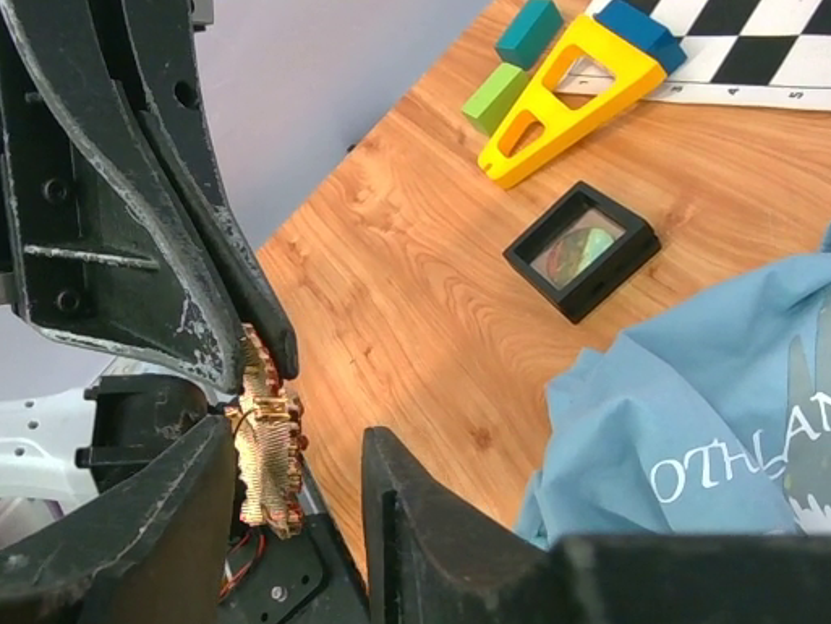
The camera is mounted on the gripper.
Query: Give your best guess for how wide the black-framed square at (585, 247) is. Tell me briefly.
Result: That'd be about 6.9cm.
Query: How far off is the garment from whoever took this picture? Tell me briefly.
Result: Roughly 26.2cm.
